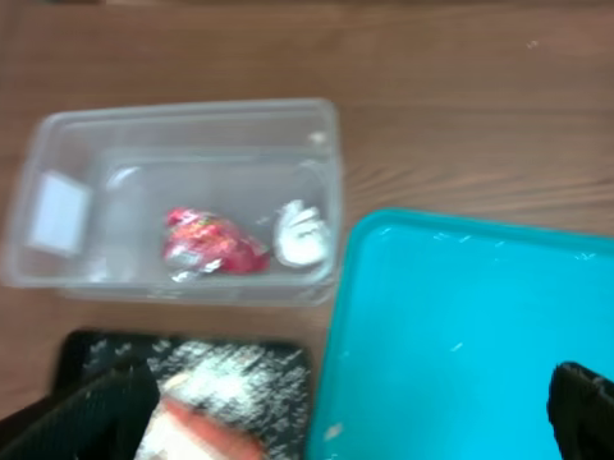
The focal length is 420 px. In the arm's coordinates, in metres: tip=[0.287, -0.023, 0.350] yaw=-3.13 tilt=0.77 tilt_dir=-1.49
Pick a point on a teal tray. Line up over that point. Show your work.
Teal tray: pixel (481, 300)
Where the gripper would land: (374, 368)
Gap right in the image ≈ 0.115 m
Gap up in the image ≈ 0.071 m
Image right, in the arm's axes = (cos(yaw), sin(yaw)) = (cos(-3.13), sin(-3.13)) = (-1.000, -0.012)
Image up, in the arm's axes = (-sin(yaw), cos(yaw)) = (0.012, -1.000)
Move = gap right × image right + gap up × image up = 0.115 × (-1.000, -0.012) + 0.071 × (0.012, -1.000) = (-0.114, -0.072) m
Target = tip + move = (0.287, -0.023) + (-0.114, -0.072) = (0.173, -0.095) m
Distance to move = √((-0.114)² + (-0.072)²) = 0.135 m
Already lined up (within 0.02 m)? 0.135 ≥ 0.02, so no
